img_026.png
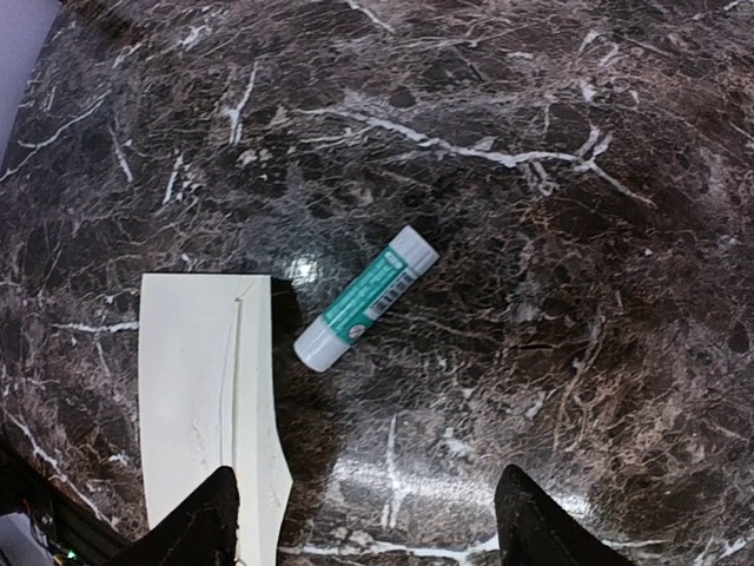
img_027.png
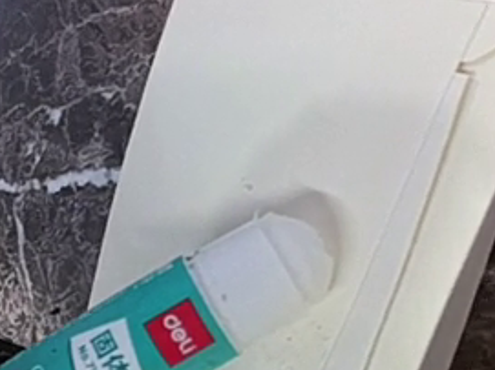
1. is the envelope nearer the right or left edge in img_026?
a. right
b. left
b
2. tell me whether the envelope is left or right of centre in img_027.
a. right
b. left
a
